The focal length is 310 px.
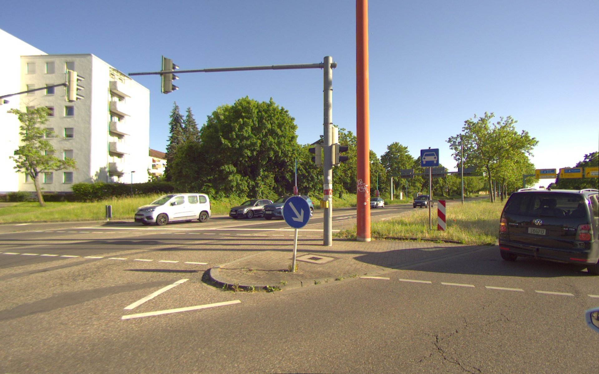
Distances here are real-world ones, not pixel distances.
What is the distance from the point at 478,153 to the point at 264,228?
32898 mm

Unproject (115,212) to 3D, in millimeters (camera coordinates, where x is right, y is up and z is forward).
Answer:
(-15850, -1897, 26144)

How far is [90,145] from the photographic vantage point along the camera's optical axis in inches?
1566

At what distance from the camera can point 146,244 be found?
9.35 meters

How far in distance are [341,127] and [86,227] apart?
46005 millimetres

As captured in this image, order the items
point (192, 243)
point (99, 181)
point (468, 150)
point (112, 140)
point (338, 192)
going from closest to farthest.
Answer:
point (192, 243), point (99, 181), point (468, 150), point (112, 140), point (338, 192)

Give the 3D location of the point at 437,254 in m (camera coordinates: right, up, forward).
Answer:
(3.40, -1.56, 7.68)

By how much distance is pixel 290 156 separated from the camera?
37344 mm

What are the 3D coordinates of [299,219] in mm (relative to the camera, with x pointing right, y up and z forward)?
(-52, -534, 5686)

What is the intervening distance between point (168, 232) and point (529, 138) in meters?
40.8

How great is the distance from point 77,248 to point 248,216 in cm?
1409

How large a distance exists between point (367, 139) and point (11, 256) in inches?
399

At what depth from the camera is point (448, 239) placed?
9.61 metres

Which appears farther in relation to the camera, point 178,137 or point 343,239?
point 178,137

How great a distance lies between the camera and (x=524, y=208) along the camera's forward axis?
739cm

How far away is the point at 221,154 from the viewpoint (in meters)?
35.5

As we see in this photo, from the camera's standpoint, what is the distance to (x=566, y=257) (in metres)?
5.39

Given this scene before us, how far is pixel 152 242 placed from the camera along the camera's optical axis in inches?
390

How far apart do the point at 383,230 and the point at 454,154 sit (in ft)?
125

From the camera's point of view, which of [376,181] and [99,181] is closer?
[99,181]

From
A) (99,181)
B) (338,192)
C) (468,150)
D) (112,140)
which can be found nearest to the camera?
(99,181)

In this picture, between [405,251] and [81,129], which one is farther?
[81,129]

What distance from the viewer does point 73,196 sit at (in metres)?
34.5
